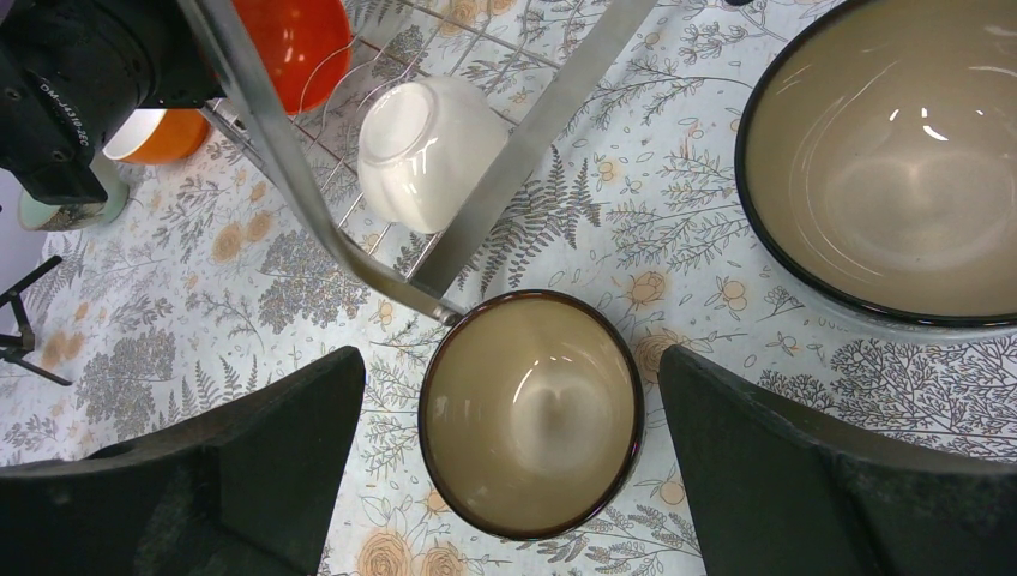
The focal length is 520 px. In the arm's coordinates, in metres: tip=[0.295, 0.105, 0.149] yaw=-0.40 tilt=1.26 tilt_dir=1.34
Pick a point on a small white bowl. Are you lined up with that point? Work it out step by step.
Small white bowl: at (432, 131)
Going straight down, the gripper lands at: (628, 408)
Error right in the image ≈ -0.076 m
Error up in the image ≈ 0.141 m
Image right, in the arm's axes = (cos(yaw), sin(yaw)) = (cos(-0.40), sin(-0.40)) = (0.921, -0.389)
Image up, in the arm's axes = (-sin(yaw), cos(yaw)) = (0.389, 0.921)
Move = error right · image right + error up · image up = -0.076 · (0.921, -0.389) + 0.141 · (0.389, 0.921) = (-0.015, 0.159) m
New position = tip + move = (0.295, 0.105) + (-0.015, 0.159) = (0.280, 0.264) m
Length of the move = √((-0.015)² + 0.159²) = 0.160 m
Lined up (within 0.02 m)? 0.160 ≥ 0.02, so no
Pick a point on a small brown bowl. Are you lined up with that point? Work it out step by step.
Small brown bowl: at (531, 395)
Going straight down, the gripper lands at: (628, 408)
Error right in the image ≈ -0.056 m
Error up in the image ≈ 0.011 m
Image right, in the arm's axes = (cos(yaw), sin(yaw)) = (cos(-0.40), sin(-0.40)) = (0.921, -0.389)
Image up, in the arm's axes = (-sin(yaw), cos(yaw)) = (0.389, 0.921)
Move = error right · image right + error up · image up = -0.056 · (0.921, -0.389) + 0.011 · (0.389, 0.921) = (-0.047, 0.032) m
New position = tip + move = (0.295, 0.105) + (-0.047, 0.032) = (0.248, 0.137) m
Length of the move = √((-0.047)² + 0.032²) = 0.057 m
Lined up (within 0.02 m)? 0.057 ≥ 0.02, so no
